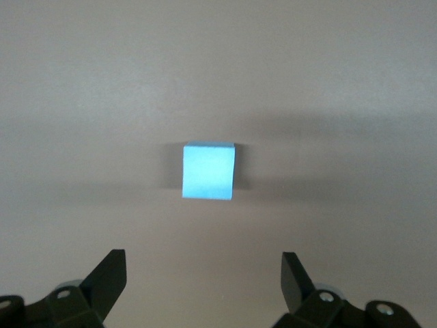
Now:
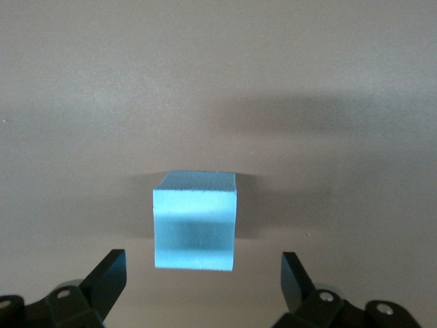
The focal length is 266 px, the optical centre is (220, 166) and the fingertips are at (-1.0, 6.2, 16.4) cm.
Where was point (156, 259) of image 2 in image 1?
[183, 192]
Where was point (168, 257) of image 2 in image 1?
[191, 191]
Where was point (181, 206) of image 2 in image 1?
[200, 157]
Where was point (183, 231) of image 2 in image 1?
[200, 174]
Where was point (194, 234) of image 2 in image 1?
[207, 176]
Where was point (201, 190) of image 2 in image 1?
[213, 147]
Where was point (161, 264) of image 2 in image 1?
[186, 194]
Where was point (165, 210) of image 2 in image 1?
[191, 159]
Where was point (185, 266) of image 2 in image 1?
[201, 196]
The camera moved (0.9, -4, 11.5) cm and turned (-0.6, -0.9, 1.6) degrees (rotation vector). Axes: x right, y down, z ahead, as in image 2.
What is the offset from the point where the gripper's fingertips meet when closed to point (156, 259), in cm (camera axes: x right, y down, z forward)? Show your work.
In image 1: (183, 192)
Lens distortion: small
With the camera's turn undone = (183, 192) rotated by (0.6, 0.9, -1.6) degrees = (188, 190)
Disparity in y = 190 − 259 = -69 px
Pixels from centre = 190 − 166 = 24 px
Depth = (focal length × move down − pixels from centre × move ahead) ÷ disparity = (266 × (-4) − 24 × 11.5) ÷ (-69) = (-1064 − 276) ÷ (-69) = -1340 ÷ (-69) = 19.4 cm
Right of the camera = (x − centre x) × depth ÷ focal length = (156 − 220) × 19.4 ÷ 266 = -4.7 cm
Down from the camera = (y − centre y) × depth ÷ focal length = (259 − 166) × 19.4 ÷ 266 = 6.8 cm
From the fingertips = (right, down, depth) − fingertips = (-4.7, 6.8, 19.4) − (-1.0, 6.2, 16.4) = (-3.7, 0.6, 3.0) cm
Between the fingers? no
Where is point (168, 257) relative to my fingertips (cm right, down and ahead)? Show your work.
In image 1: (191, 191)
Lens distortion: small
With the camera's turn undone = (191, 191) rotated by (0.6, 0.9, -1.6) degrees = (196, 189)
Disparity in y = 189 − 257 = -68 px
Pixels from centre = 189 − 166 = 23 px
Depth = (focal length × move down − pixels from centre × move ahead) ÷ disparity = (266 × (-4) − 23 × 11.5) ÷ (-68) = (-1064 − 264.5) ÷ (-68) = -1328.5 ÷ (-68) = 19.5 cm
Right of the camera = (x − centre x) × depth ÷ focal length = (168 − 220) × 19.5 ÷ 266 = -3.8 cm
Down from the camera = (y − centre y) × depth ÷ focal length = (257 − 166) × 19.5 ÷ 266 = 6.7 cm
From the fingertips = (right, down, depth) − fingertips = (-3.8, 6.7, 19.5) − (-1.0, 6.2, 16.4) = (-2.8, 0.5, 3.1) cm
Between the fingers? no
